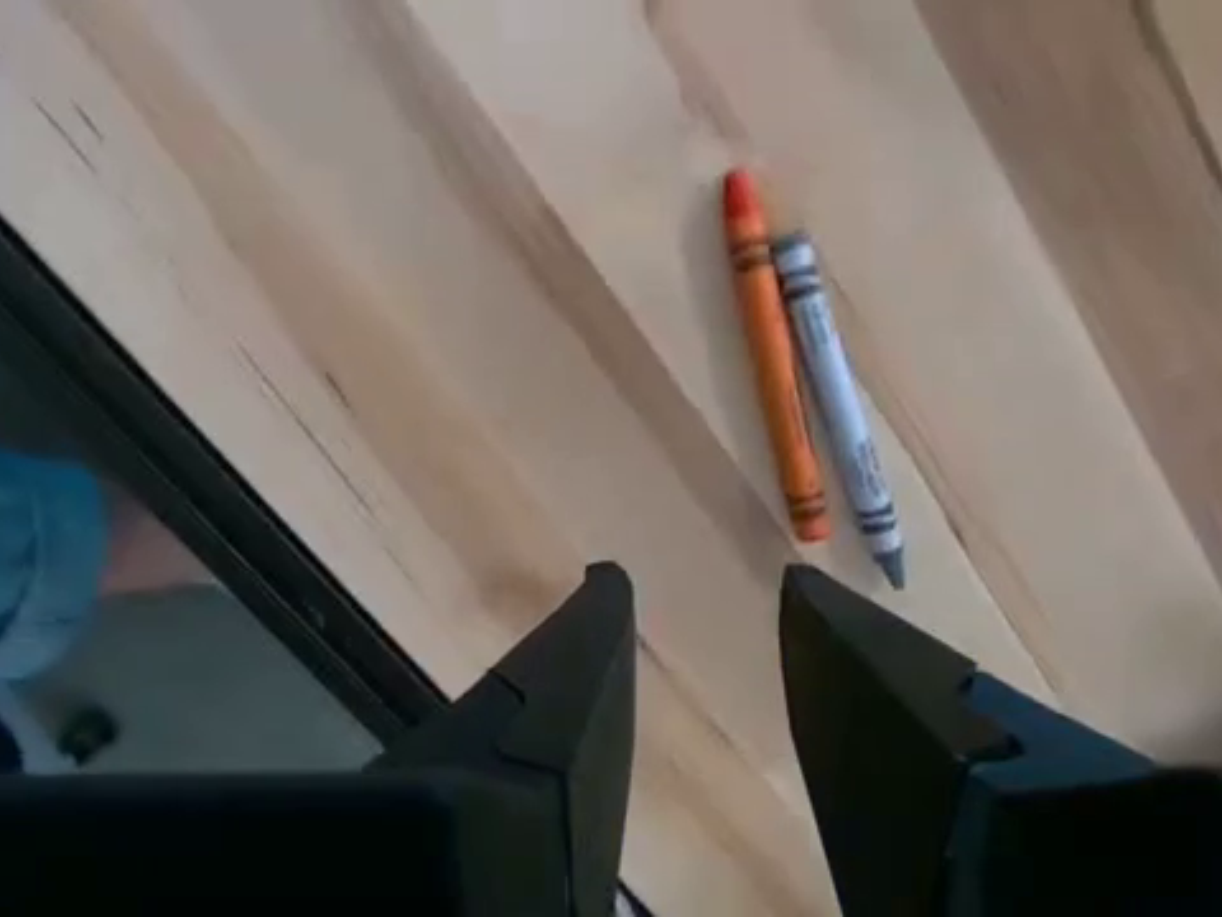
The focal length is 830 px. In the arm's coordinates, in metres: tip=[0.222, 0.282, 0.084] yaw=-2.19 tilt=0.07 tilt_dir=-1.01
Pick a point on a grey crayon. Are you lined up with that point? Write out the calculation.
Grey crayon: pixel (836, 408)
Where the gripper would land: (677, 427)
Error right in the image ≈ 0.035 m
Error up in the image ≈ 0.006 m
Image right, in the arm's axes = (cos(yaw), sin(yaw)) = (cos(-2.19), sin(-2.19)) = (-0.580, -0.814)
Image up, in the arm's axes = (-sin(yaw), cos(yaw)) = (0.814, -0.580)
Move = error right · image right + error up · image up = 0.035 · (-0.580, -0.814) + 0.006 · (0.814, -0.580) = (-0.015, -0.032) m
Goal = tip + move = (0.222, 0.282) + (-0.015, -0.032) = (0.207, 0.250) m
Distance to move = √((-0.015)² + (-0.032)²) = 0.035 m
Lined up (within 0.02 m)? 0.035 ≥ 0.02, so no
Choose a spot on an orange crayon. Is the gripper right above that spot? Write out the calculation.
Orange crayon: pixel (772, 355)
Where the gripper would land: (677, 427)
Error right in the image ≈ 0.020 m
Error up in the image ≈ 0.018 m
Image right, in the arm's axes = (cos(yaw), sin(yaw)) = (cos(-2.19), sin(-2.19)) = (-0.580, -0.814)
Image up, in the arm's axes = (-sin(yaw), cos(yaw)) = (0.814, -0.580)
Move = error right · image right + error up · image up = 0.020 · (-0.580, -0.814) + 0.018 · (0.814, -0.580) = (0.003, -0.027) m
Goal = tip + move = (0.222, 0.282) + (0.003, -0.027) = (0.225, 0.255) m
Distance to move = √(0.003² + (-0.027)²) = 0.027 m
Lined up (within 0.02 m)? 0.027 ≥ 0.02, so no
